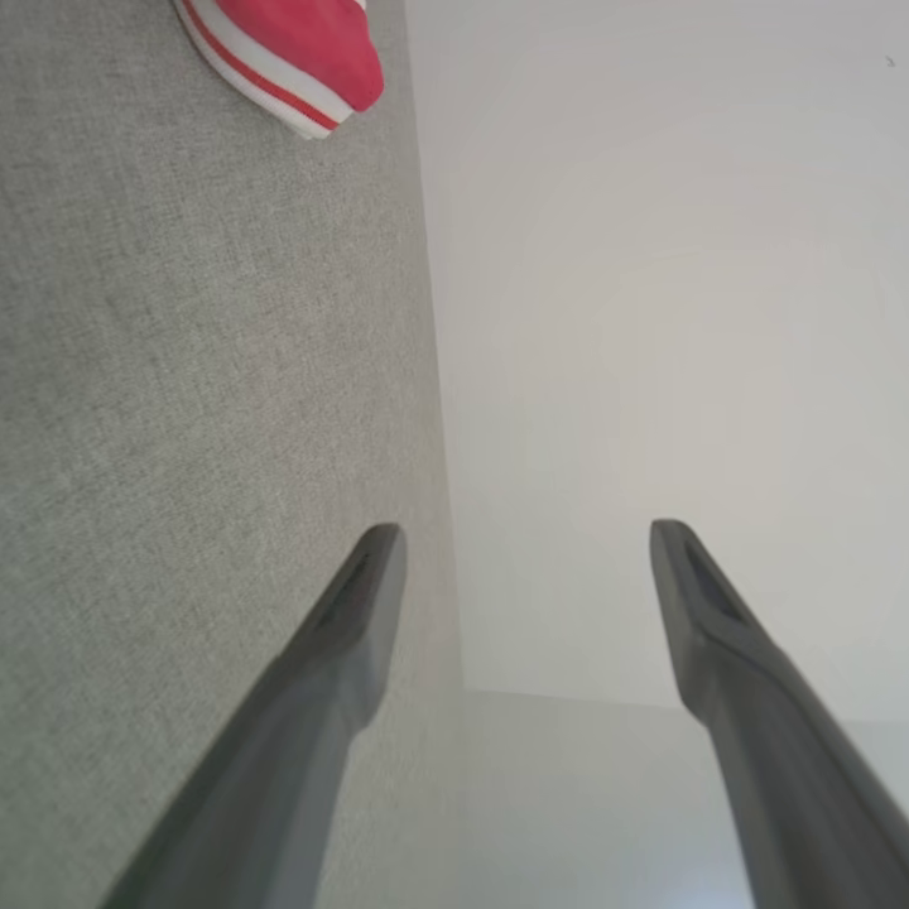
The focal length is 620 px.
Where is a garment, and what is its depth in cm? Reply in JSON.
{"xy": [288, 56], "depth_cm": 16.1}
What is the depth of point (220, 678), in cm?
18.4
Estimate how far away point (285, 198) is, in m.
0.20
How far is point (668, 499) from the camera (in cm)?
62.5
